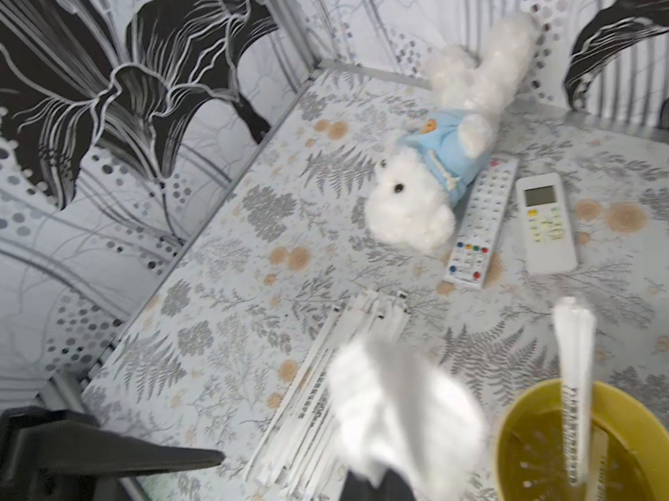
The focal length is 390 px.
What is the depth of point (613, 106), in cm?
53.5
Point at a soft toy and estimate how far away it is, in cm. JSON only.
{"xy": [433, 163], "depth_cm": 48.4}
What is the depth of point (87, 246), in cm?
64.9
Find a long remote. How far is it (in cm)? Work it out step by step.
Pixel: (476, 239)
Edge pixels: (461, 285), (503, 156)
Apparent size = √((503 − 461)² + (285 − 156)²) = 136 px
Physical size ≈ 17.7 cm
Distance = focal length × physical size ÷ apparent size = 390 × 17.7 ÷ 136 = 50.8 cm
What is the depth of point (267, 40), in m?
0.77
